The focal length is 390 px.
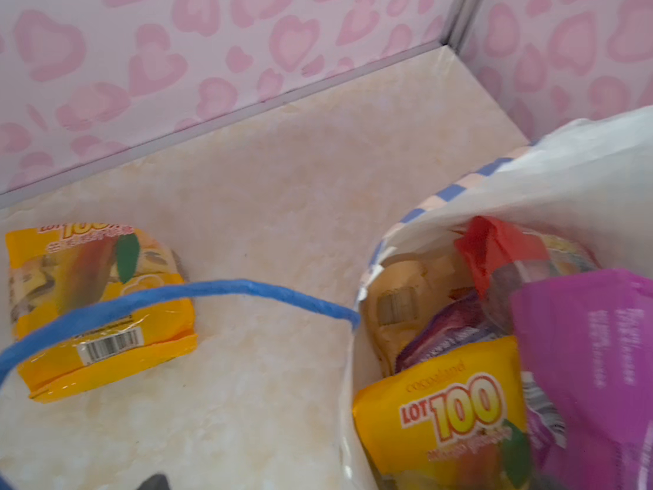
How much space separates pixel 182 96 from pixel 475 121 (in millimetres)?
405

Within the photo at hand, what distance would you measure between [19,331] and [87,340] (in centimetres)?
5.5

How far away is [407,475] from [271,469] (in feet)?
0.498

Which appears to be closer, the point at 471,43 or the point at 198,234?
the point at 198,234

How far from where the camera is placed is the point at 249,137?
530mm

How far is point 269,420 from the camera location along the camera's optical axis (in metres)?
0.380

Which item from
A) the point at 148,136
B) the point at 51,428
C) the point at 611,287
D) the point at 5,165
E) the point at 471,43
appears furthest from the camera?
the point at 471,43

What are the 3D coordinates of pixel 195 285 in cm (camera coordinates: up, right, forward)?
(-4.1, -13.5, 41.7)

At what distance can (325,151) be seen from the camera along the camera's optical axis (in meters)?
0.533

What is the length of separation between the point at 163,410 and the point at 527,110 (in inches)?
25.30

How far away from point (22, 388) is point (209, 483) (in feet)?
0.637

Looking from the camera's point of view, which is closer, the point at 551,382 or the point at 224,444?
the point at 551,382

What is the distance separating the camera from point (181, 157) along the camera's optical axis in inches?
19.92

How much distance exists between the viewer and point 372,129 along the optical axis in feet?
1.830

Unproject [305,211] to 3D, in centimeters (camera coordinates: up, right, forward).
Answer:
(3.6, -2.4, 48.8)

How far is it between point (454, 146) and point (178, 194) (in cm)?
37.2

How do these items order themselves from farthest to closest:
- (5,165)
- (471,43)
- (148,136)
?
(471,43)
(148,136)
(5,165)

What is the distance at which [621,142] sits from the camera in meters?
0.225

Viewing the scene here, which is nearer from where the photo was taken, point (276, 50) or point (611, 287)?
point (611, 287)

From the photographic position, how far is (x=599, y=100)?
0.528 m

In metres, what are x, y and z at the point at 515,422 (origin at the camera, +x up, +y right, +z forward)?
(-0.104, 0.118, 0.233)

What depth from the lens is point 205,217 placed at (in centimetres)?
47.2

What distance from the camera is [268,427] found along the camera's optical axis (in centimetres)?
37.7
